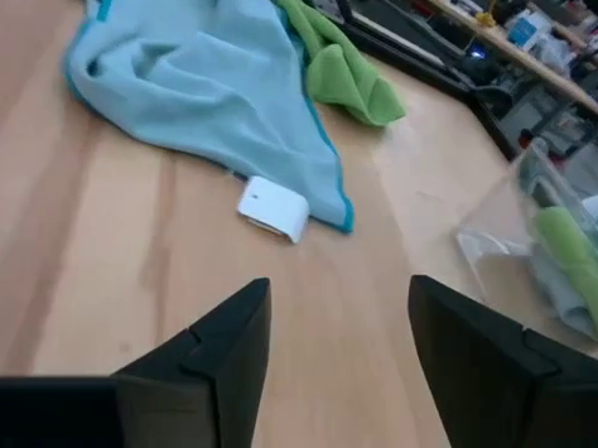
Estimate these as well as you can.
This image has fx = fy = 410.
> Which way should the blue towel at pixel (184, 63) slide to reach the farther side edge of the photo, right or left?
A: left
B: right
B
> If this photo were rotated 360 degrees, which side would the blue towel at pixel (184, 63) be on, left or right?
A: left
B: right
A
